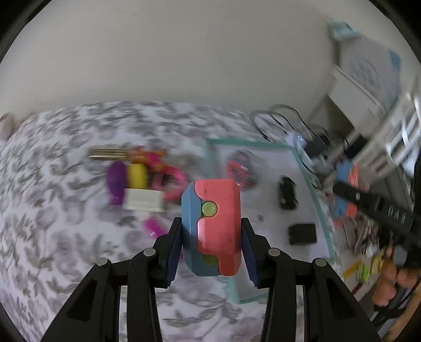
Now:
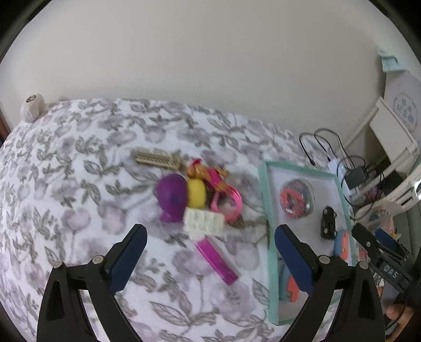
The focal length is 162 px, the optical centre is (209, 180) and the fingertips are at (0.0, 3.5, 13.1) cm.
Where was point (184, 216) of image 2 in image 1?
[125, 197]
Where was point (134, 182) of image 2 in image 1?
[90, 176]
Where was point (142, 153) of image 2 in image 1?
[96, 149]
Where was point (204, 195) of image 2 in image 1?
[146, 177]
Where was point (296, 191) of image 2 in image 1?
[239, 163]
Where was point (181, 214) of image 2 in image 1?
[123, 195]
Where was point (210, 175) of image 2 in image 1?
[149, 158]
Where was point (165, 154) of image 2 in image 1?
[115, 147]
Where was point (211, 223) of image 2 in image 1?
[151, 200]
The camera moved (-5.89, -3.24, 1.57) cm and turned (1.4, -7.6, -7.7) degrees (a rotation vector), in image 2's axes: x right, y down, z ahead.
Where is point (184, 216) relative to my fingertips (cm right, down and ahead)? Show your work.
Match in image 1: (125, 197)
Lens distortion: too large to triangulate
Estimated depth ≈ 22.2 cm
Right of the camera ≈ -3.6 cm
Down from the camera ≈ 5.1 cm
Offset = (right, down, depth) − fingertips = (-3.6, 5.1, 22.2) − (0.0, 3.5, 13.1) = (-3.6, 1.6, 9.1) cm
If I closed now, would that point be between the fingertips? no
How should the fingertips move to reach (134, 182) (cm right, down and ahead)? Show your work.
Match in image 1: (90, 176)
Lens distortion: too large to triangulate
Estimated depth ≈ 25.6 cm
Right of the camera ≈ -12.8 cm
Down from the camera ≈ 0.4 cm
Offset = (right, down, depth) − fingertips = (-12.8, 0.4, 25.6) − (0.0, 3.5, 13.1) = (-12.8, -3.1, 12.5) cm
If I closed now, would that point be between the fingertips? no
